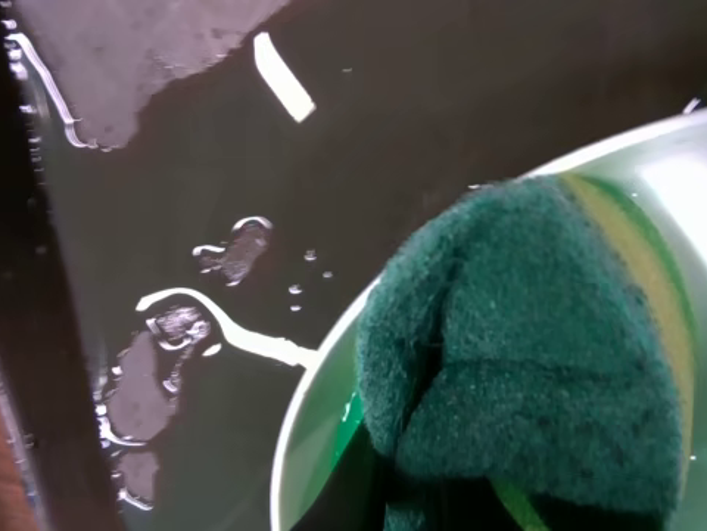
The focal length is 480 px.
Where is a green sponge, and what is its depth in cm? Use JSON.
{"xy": [526, 326], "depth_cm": 7.0}
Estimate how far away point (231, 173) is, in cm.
9.9
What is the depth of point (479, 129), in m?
0.086
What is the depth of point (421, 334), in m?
0.072
